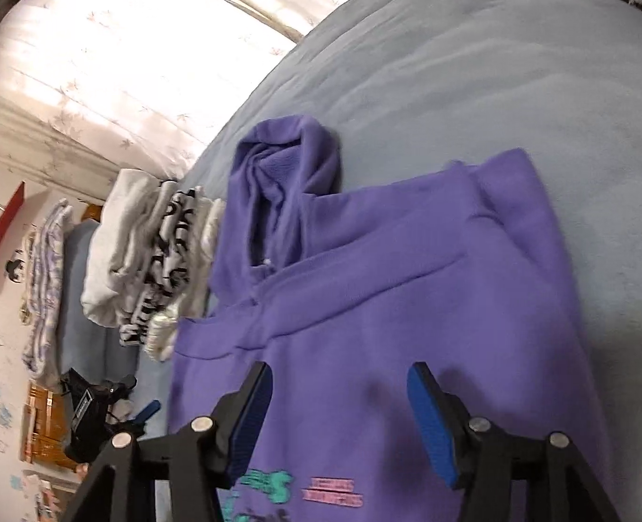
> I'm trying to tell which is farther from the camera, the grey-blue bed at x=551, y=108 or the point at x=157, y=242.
The point at x=157, y=242, I'd say.
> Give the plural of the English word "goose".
geese
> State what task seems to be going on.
folding clothes
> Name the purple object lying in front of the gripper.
It is a hooded sweatshirt with a small colourful print.
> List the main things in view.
purple hoodie, bed, folded clothes, curtains, gripper
